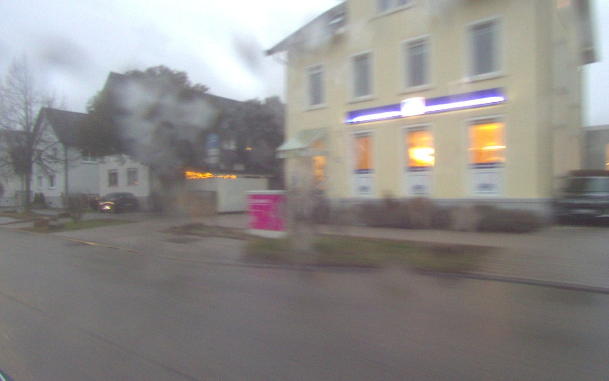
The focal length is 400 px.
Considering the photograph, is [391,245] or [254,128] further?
[254,128]

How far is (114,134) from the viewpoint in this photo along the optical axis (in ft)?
74.1

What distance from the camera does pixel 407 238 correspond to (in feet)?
38.9

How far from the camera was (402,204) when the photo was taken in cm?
1484

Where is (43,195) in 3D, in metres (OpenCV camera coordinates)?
(-27.19, 0.54, 43.91)

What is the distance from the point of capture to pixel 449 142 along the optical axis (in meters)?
15.3

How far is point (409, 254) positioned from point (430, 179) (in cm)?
760

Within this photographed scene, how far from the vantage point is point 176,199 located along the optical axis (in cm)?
3187

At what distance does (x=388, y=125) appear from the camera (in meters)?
17.0

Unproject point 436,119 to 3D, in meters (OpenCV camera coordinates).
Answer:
(5.22, -2.71, 15.61)

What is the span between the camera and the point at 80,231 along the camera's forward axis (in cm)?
1870

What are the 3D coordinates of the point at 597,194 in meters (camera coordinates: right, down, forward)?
(9.17, 0.14, 12.09)

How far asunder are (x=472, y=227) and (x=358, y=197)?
6.79 meters

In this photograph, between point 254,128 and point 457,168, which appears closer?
point 457,168

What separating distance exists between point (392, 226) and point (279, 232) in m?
4.10

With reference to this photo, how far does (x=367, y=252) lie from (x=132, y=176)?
27.9 metres

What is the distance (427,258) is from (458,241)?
1938 mm

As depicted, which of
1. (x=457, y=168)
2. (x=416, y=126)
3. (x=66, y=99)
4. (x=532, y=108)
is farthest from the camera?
(x=66, y=99)

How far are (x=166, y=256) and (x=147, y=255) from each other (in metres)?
0.71

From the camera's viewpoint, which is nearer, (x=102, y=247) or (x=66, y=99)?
(x=102, y=247)

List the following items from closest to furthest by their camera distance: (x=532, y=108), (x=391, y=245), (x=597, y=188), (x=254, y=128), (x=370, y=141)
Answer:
(x=391, y=245), (x=597, y=188), (x=532, y=108), (x=370, y=141), (x=254, y=128)

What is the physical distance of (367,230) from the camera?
14.5m

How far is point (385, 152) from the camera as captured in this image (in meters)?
17.2
